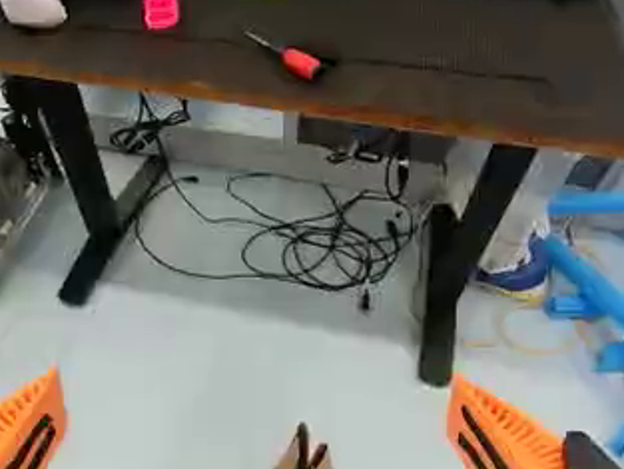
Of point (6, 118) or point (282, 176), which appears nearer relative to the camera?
point (6, 118)

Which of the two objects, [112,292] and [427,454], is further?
[112,292]

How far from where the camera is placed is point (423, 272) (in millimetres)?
1263

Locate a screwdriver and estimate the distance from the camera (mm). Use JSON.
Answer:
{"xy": [300, 60], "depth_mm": 636}

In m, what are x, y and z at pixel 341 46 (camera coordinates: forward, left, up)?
(0.713, -0.039, 0.261)

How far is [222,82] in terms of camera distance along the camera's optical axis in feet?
2.041

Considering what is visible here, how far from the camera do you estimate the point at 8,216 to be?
3.668ft

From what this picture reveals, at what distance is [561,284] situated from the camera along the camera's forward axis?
1243mm

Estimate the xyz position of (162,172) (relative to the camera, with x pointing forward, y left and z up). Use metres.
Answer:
(1.448, 0.461, 0.188)

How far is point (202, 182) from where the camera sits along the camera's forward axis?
1442mm

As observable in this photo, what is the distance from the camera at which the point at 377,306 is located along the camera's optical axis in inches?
46.15

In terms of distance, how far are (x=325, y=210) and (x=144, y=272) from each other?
1.776ft

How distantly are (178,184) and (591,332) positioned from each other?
1.154 metres

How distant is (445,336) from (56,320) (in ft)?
2.949

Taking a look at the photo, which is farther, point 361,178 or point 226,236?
point 361,178

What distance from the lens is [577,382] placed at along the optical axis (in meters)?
1.081

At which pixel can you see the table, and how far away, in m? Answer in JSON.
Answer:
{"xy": [439, 40], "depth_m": 0.744}

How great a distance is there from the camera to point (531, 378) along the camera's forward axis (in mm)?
1077

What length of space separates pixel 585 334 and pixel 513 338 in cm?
17.4

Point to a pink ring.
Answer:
(162, 10)
